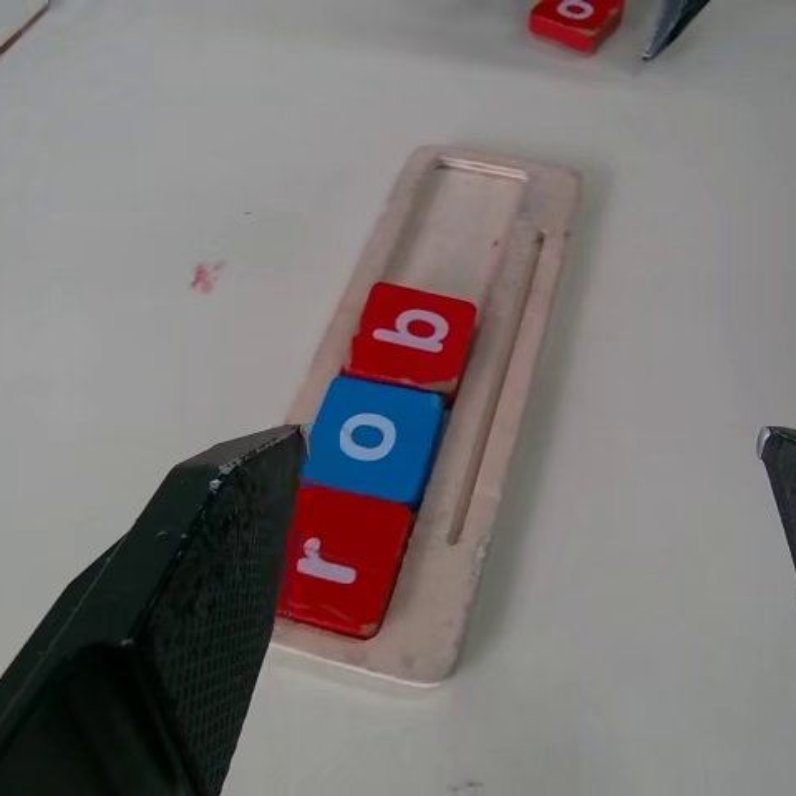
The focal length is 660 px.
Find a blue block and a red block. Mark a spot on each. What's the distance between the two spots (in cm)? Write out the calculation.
Blue block: pixel (375, 435), depth ≈ 16.5 cm
Red block: pixel (412, 340), depth ≈ 17.8 cm
Gap in the image plane ≈ 2.6 cm
Depth gap = 17.8 − 16.5 = 1.3 cm
Straight-line distance = √(gap in the image plane² + depth gap²) = √(2.6² + 1.3²) = 2.9 cm
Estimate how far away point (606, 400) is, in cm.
18.6
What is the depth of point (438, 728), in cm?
14.6
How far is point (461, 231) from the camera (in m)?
0.213
